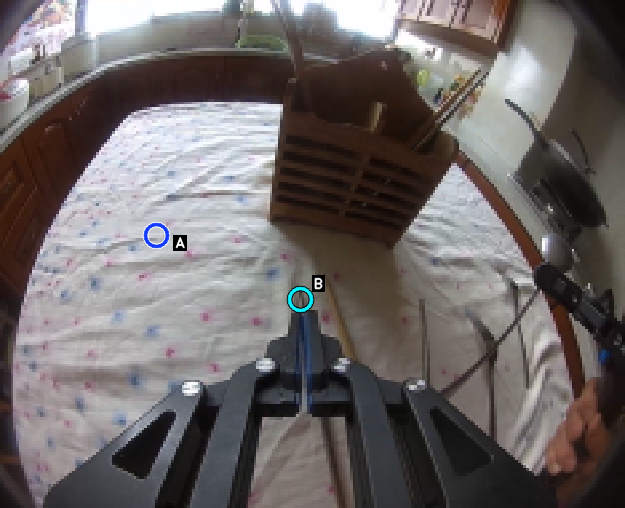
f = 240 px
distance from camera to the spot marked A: 200 mm
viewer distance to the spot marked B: 193 mm
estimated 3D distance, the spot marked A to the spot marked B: 147 mm
